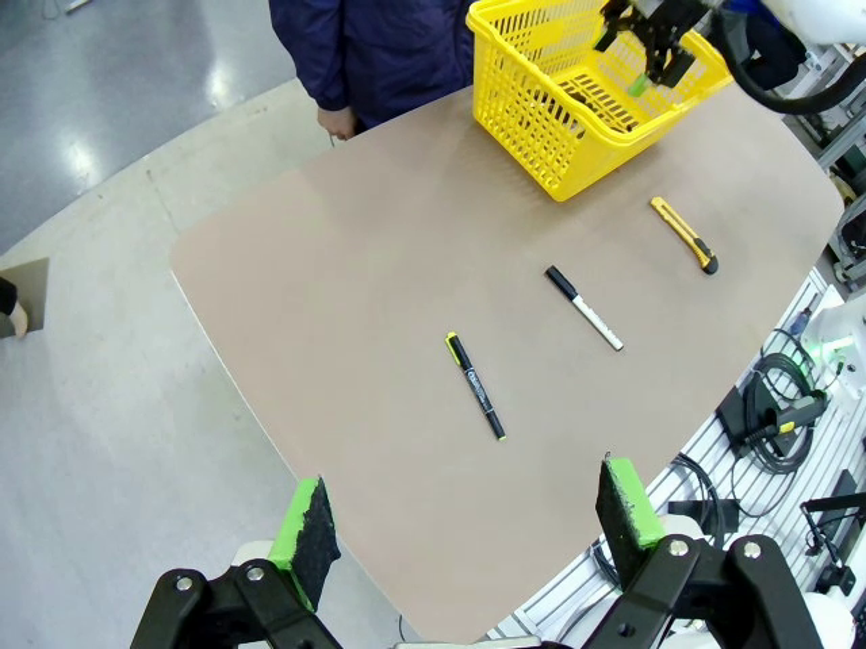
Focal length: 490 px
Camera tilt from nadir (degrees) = 21
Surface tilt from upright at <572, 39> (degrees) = 7
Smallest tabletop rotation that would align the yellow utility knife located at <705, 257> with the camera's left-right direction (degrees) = 53
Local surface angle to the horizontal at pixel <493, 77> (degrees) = 80
